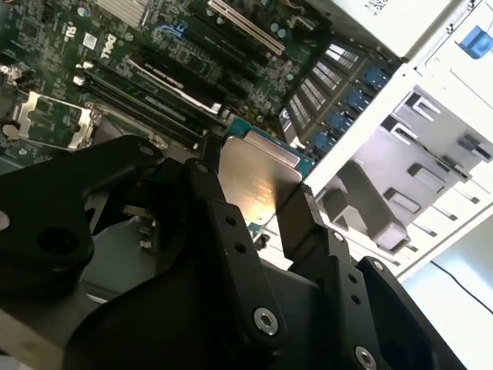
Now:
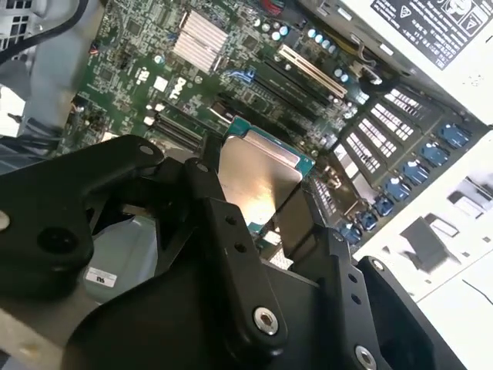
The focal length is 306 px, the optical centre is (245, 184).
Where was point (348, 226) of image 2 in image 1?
hidden
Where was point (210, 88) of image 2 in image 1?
[142, 46]
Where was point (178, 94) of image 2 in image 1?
[109, 53]
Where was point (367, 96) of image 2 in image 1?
[308, 54]
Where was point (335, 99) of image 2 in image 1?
[273, 57]
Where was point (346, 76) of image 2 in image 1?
[283, 31]
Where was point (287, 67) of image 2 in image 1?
[219, 21]
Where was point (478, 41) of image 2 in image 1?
out of view
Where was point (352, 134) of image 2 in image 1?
[294, 96]
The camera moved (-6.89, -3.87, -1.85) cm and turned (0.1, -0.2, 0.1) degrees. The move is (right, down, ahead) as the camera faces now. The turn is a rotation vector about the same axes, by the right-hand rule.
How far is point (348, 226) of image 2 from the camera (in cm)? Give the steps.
Match in image 1: hidden, so can't triangulate
Depth by eye: about 29.7 cm
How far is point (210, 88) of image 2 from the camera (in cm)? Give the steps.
Match in image 1: (142, 46)
Lens distortion: small
Without the rotation = (142, 46) rotated by (-0.1, 0.2, -0.1) degrees = (143, 47)
Disparity in x = 143 - 210 = -67 px
Pixels from centre = 143 - 245 = -102 px
Depth = (focal length * move right - pixels from centre * move ahead) / disparity = (306 * (-6.89) - (-102) * (-1.85)) / (-67) = (-2108.34 - 188.7) / (-67) = -2297.04 / (-67) = 34.3 cm
